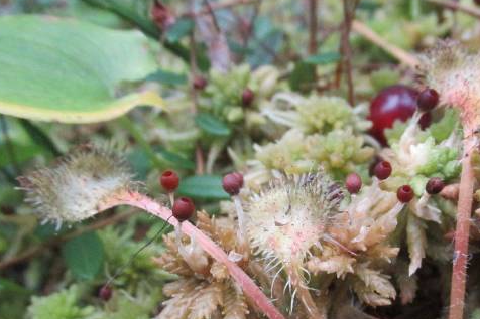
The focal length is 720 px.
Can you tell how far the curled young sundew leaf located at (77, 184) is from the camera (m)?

~0.072 m

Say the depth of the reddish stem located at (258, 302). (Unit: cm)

~6.5 cm

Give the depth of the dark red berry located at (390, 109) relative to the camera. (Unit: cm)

~8.6 cm

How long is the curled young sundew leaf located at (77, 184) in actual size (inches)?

~0.4 in

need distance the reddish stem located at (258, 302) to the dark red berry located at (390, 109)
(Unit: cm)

~3.3 cm

